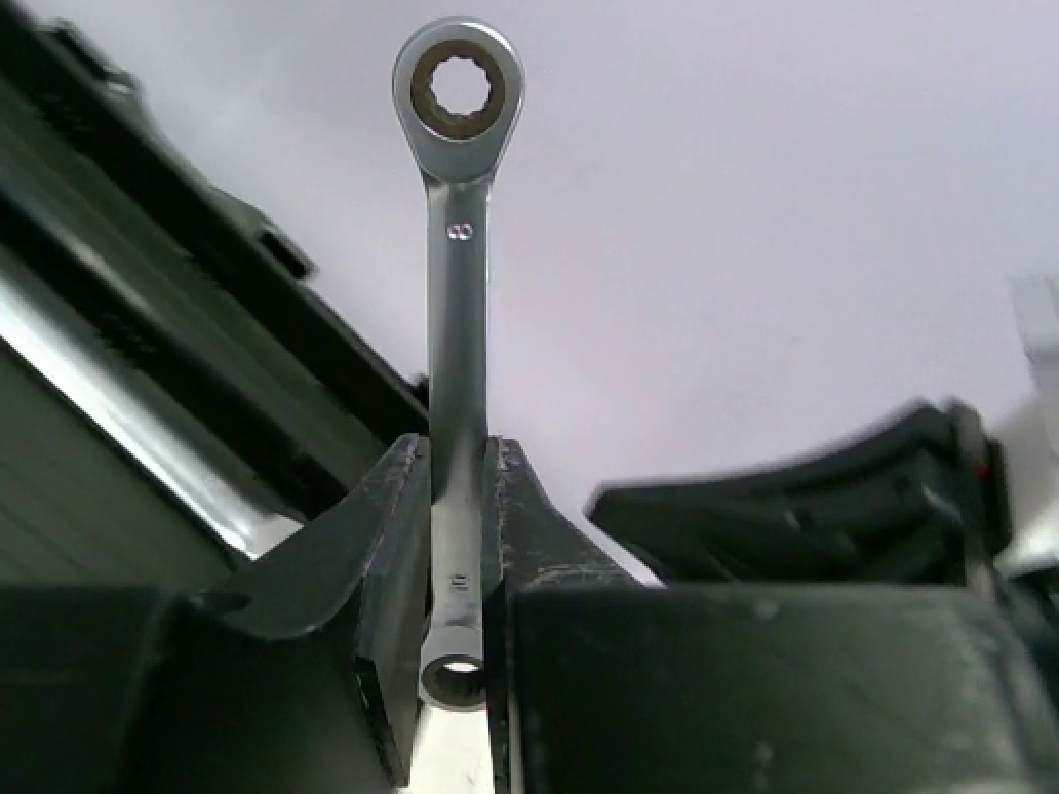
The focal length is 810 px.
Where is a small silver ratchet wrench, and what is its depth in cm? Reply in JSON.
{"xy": [454, 146], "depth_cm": 11.7}
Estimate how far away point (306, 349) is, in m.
0.313
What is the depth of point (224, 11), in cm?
50.9
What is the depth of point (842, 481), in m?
0.255
